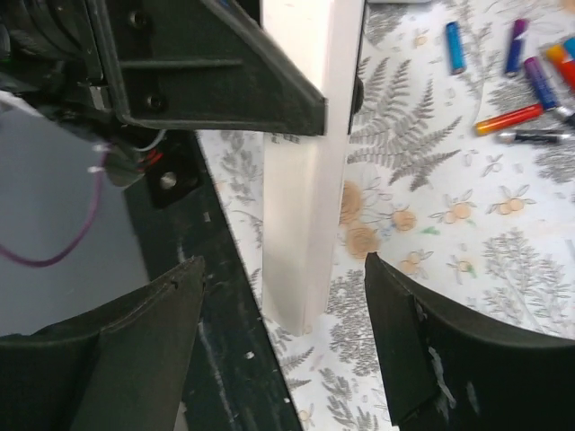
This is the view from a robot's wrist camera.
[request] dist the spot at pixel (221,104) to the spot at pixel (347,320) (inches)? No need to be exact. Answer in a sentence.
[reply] Taking depth into account, the spot at pixel (221,104) and the spot at pixel (347,320) are 9 inches apart.
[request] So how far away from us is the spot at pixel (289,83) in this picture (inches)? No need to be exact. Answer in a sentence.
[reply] The distance from the camera to the spot at pixel (289,83) is 5 inches.
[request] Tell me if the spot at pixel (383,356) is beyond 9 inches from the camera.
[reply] no
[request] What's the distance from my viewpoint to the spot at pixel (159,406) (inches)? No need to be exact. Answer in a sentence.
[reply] In camera coordinates, the spot at pixel (159,406) has a depth of 4 inches.
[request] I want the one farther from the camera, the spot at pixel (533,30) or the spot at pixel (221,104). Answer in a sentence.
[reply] Comparing the spot at pixel (533,30) with the spot at pixel (221,104), the object at greater depth is the spot at pixel (533,30).
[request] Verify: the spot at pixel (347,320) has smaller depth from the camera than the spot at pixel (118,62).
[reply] no
